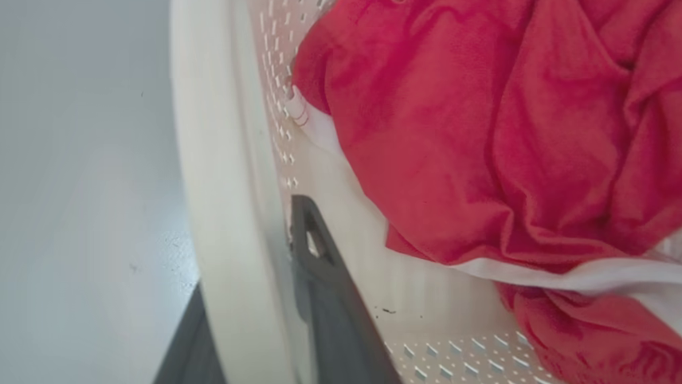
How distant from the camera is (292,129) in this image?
0.633 ft

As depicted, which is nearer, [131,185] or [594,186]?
[594,186]

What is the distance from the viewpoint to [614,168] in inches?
7.22

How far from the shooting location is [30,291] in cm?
23.4

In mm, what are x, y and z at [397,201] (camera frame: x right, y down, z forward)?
(26, 4, 193)

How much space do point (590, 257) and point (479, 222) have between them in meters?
0.05

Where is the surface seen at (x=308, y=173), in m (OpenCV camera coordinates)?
(-0.017, -0.010, 0.200)

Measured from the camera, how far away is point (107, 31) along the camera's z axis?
8.94 inches

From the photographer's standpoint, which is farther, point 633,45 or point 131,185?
point 131,185

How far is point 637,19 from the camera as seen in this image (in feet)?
0.55

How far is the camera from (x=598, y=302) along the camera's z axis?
181mm

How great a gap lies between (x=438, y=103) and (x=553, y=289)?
0.10 metres

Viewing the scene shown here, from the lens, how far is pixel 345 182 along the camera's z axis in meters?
0.20

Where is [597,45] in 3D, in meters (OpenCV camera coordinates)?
(0.106, -0.061, 0.170)

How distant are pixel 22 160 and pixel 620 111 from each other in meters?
0.33

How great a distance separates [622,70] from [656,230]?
0.07m

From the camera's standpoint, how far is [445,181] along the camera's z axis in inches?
7.52

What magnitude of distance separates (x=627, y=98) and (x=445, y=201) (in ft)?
0.28

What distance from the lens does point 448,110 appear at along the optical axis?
0.622 feet

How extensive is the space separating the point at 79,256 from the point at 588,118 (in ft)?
0.96

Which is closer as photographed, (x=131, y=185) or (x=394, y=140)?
(x=394, y=140)
